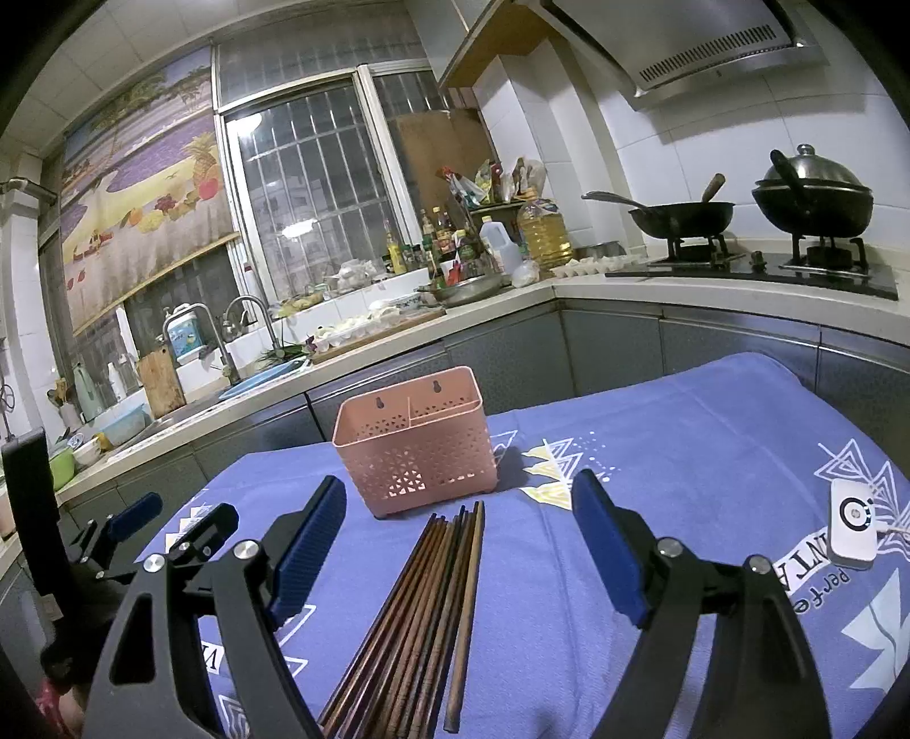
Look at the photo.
**Question:** From the camera's point of view, is the pale kitchen counter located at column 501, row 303 or the blue patterned tablecloth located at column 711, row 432 farther away?
[a] the pale kitchen counter
[b] the blue patterned tablecloth
**Answer:** a

**Question:** Estimate, in the real 3D scene, the distance from the sink faucet located at column 273, row 337 to the pink perforated plastic utensil caddy located at column 413, row 441.
[a] 0.555 meters
[b] 0.171 meters
[c] 1.000 meters
[d] 0.308 meters
**Answer:** c

**Question:** Is the breadth of the pink perforated plastic utensil caddy smaller than 0.3 meters?
[a] No
[b] Yes
**Answer:** b

**Question:** Seen from the camera, which is farther off, the pink perforated plastic utensil caddy or the black wok?
[a] the black wok
[b] the pink perforated plastic utensil caddy
**Answer:** a

**Question:** Let me know the depth of the sink faucet.
[a] 1.108 meters
[b] 0.659 meters
**Answer:** a

